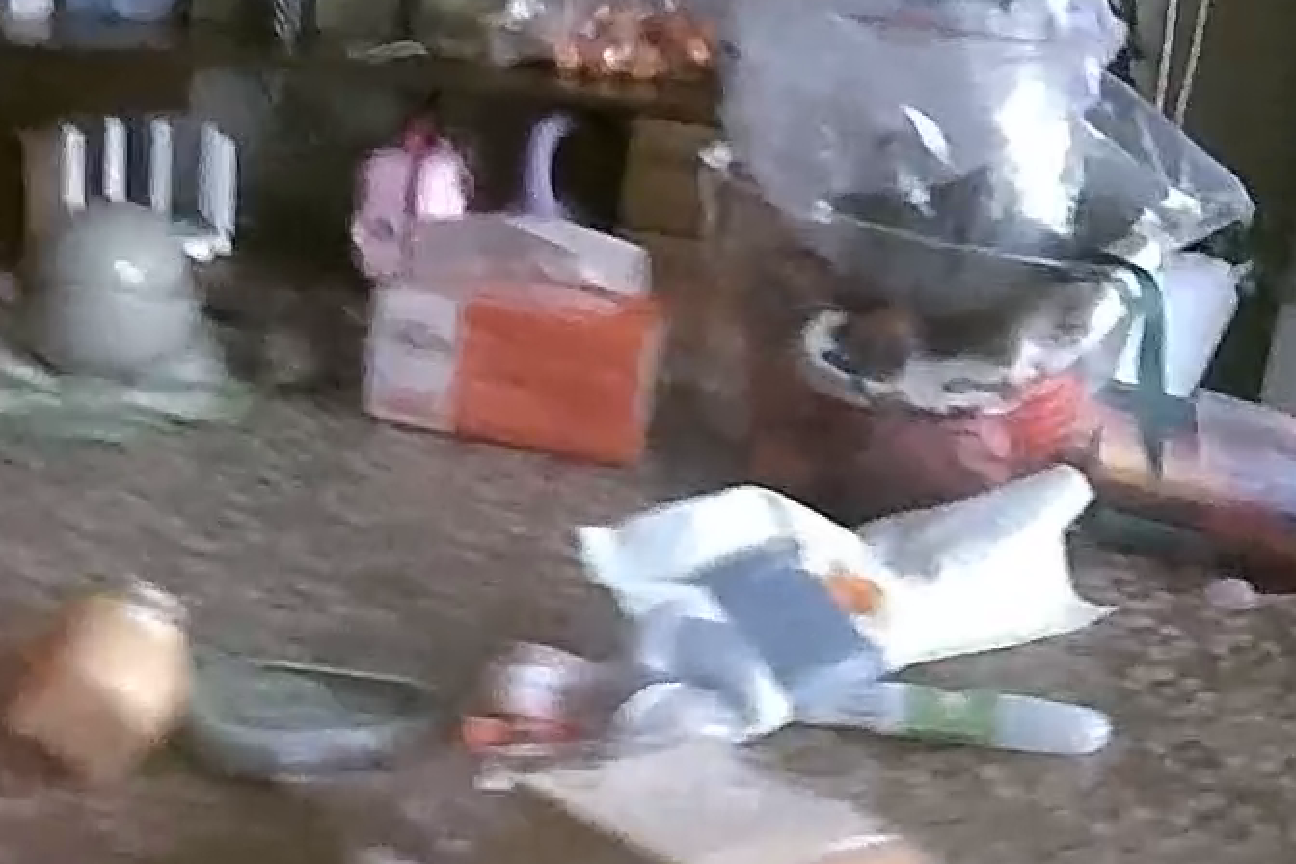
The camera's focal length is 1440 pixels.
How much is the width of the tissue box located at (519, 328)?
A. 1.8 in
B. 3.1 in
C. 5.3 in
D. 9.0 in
C.
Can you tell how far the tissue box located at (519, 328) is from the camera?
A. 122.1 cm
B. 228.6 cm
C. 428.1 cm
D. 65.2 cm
D.
